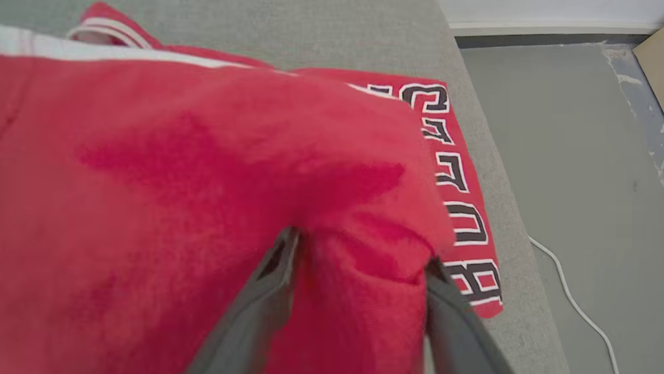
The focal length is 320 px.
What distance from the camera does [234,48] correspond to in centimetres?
22.4

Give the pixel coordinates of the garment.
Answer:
[169, 184]

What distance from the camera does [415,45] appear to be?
10.21 inches

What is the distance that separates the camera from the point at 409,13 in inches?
10.63

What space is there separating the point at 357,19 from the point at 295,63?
0.230 ft

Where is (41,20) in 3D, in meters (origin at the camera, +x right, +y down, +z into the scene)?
(-0.194, -0.111, 0.218)

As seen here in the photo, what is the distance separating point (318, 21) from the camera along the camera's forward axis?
0.806 ft

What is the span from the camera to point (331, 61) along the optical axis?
9.28 inches

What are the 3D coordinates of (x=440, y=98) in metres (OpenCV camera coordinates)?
(0.085, -0.069, 0.246)

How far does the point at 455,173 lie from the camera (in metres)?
0.222

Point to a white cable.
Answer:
(604, 337)

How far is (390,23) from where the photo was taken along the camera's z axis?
261mm

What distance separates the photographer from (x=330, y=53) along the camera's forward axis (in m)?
0.238
